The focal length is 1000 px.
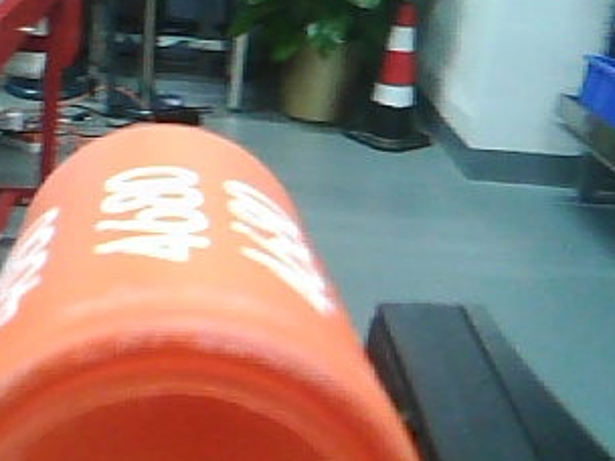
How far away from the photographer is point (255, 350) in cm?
8.7

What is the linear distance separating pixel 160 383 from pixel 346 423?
0.051ft

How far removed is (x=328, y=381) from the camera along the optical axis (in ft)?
0.287

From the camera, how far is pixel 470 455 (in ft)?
0.299

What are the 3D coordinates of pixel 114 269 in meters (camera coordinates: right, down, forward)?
(-0.019, 0.004, 0.101)

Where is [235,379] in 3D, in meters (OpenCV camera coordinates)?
(-0.006, 0.012, 0.087)

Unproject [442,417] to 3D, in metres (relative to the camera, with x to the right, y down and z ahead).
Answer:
(0.011, 0.016, 0.095)

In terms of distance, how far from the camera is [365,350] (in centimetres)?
10.8

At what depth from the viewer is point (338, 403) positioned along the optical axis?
87mm

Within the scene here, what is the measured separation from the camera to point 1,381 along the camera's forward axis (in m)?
0.084

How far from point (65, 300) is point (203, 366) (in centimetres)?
1.7

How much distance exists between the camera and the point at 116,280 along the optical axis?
0.098 m

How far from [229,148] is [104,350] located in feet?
0.225

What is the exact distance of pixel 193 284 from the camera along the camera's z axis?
0.320 feet

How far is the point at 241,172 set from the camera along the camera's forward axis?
5.49 inches
